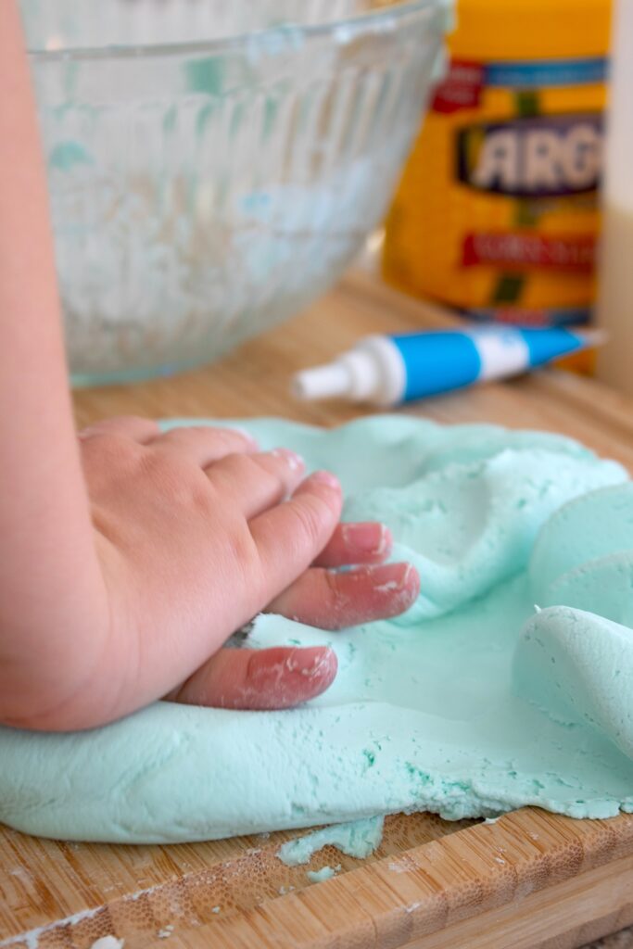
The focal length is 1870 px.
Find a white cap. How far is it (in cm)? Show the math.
Position in the image: (356, 374)
Edges: (290, 388), (403, 366)
Span in the image = sqrt((403 - 290)**2 + (388 - 366)**2) = 115 px
Real span ~ 3.7 cm
Depth = focal length * real span / span in the image = 1870 * 3.7 / 115 = 60.2 cm
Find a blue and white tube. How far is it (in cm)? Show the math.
Position in the image: (436, 362)
Edges: (291, 385), (601, 334)
Span in the image = sqrt((601 - 291)**2 + (385 - 334)**2) = 314 px
Real span ~ 10.2 cm
Depth = focal length * real span / span in the image = 1870 * 10.2 / 314 = 60.7 cm
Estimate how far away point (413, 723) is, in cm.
42.5
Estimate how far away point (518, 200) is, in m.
0.65
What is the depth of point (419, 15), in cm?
58.9
